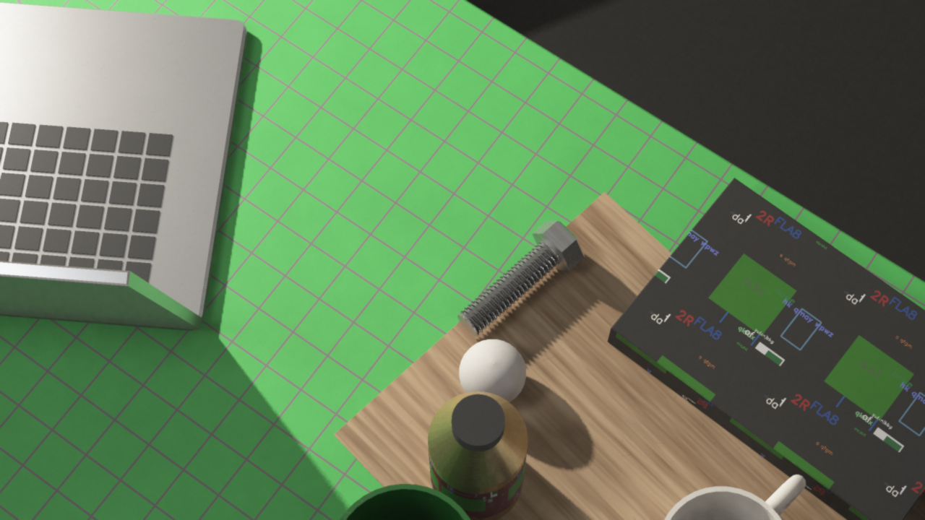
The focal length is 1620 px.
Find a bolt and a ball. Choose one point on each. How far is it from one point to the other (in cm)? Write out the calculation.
Bolt: at (524, 275), depth ≈ 105.4 cm
Ball: at (493, 369), depth ≈ 101.1 cm
Offset in the image plane ≈ 6.2 cm
Depth offset = 105.4 − 101.1 = 4.3 cm
Straight-line distance = √(offset in the image plane² + depth offset²) = √(6.2² + 4.3²) = 7.5 cm
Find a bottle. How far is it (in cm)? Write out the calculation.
Pixel: (478, 453)
Opposite edges: (428, 455), (526, 455)
Span in the image = 526 − 428 = 98 px
Real span ≈ 5.6 cm
Distance from the camera = focal length × real span ÷ span in the image = 1620 × 5.6 ÷ 98 = 92.6 cm
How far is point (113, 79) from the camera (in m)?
1.124
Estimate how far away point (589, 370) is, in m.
1.055
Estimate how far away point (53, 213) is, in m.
1.085
